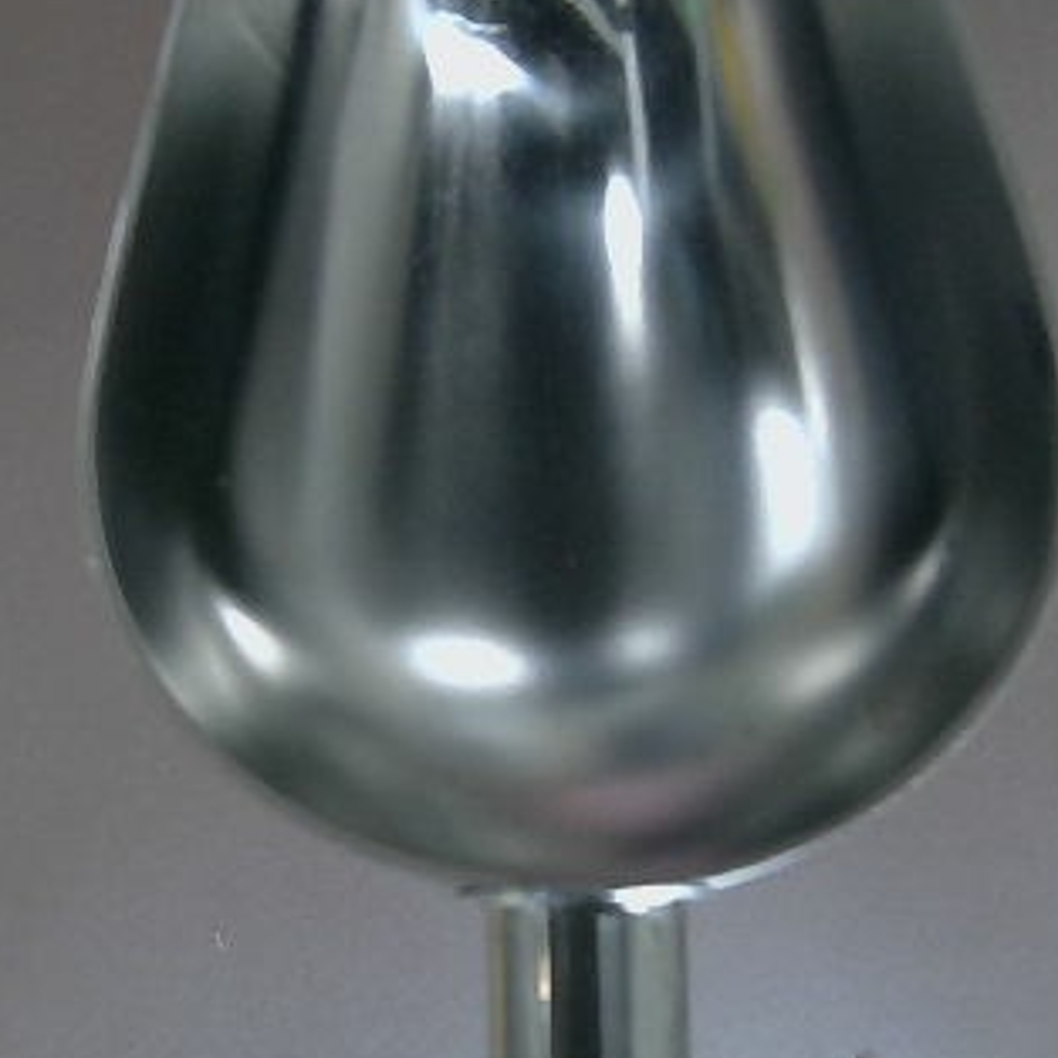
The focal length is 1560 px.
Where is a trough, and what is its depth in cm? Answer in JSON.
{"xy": [572, 373], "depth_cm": 13.1}
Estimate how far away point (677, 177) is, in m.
0.145
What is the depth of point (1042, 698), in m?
0.423
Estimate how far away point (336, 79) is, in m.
0.151
